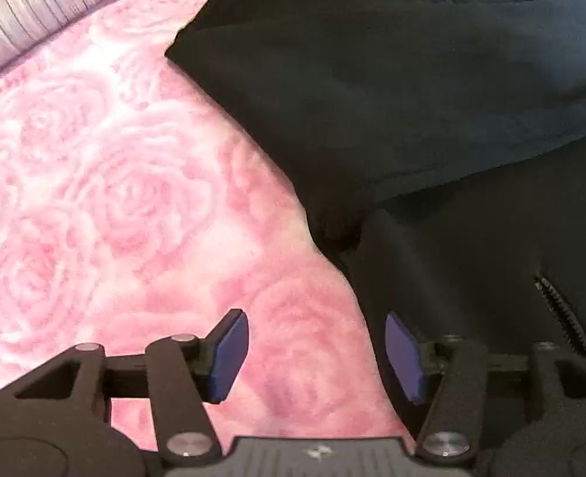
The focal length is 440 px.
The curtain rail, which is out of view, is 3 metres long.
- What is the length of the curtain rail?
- The curtain rail is 3 metres long.
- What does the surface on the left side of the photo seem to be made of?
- Soft, plush fabric
- Which one is deeper in the image, pixel [26, 365] or pixel [42, 202]? Format: JSON
- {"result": "pixel [42, 202]"}
- how far away is pixel [548, 142] from the camera in this shot
(in centimeters) Format: JSON
- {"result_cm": 22}
- Who is nearer to the camera, the black zip jacket at [474, 84] or the pink rose-patterned blanket at [63, 202]? Format: JSON
- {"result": "black zip jacket"}
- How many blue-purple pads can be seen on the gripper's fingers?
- There are two blue-purple pads.
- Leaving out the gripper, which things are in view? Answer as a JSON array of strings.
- ["pink rose-patterned blanket", "black garment with a zip", "pale striped item"]
